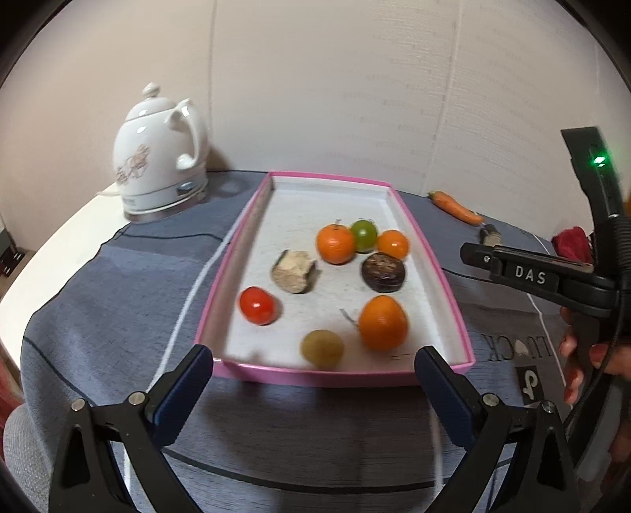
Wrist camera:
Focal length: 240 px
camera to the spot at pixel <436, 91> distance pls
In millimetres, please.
267 mm.
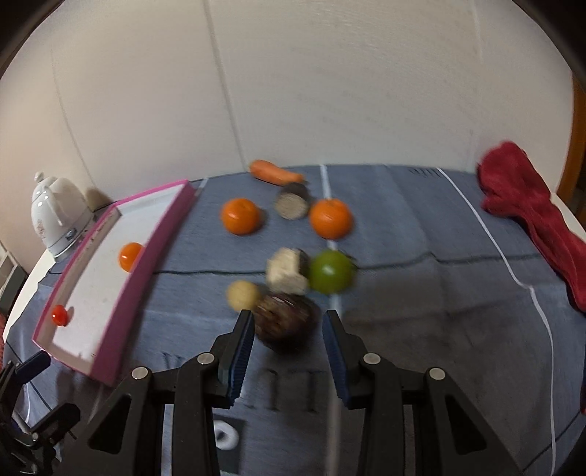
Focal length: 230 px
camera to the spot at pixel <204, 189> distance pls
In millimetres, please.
335 mm.
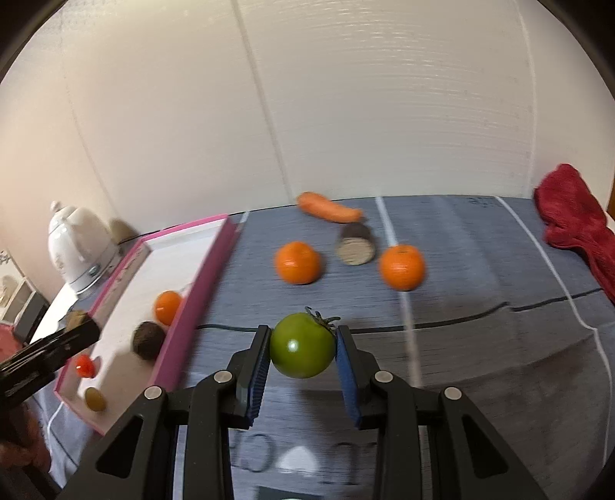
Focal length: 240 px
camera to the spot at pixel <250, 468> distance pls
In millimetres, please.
109 mm.
